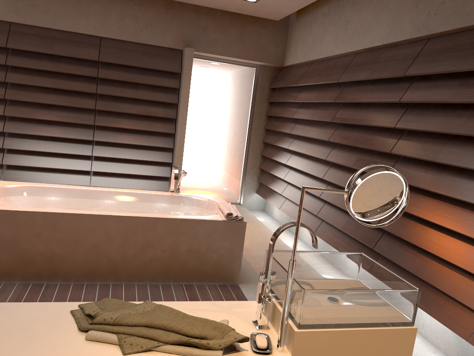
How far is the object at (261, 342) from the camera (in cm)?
124.2
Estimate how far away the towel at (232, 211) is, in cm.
323.1
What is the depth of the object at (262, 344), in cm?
124.2
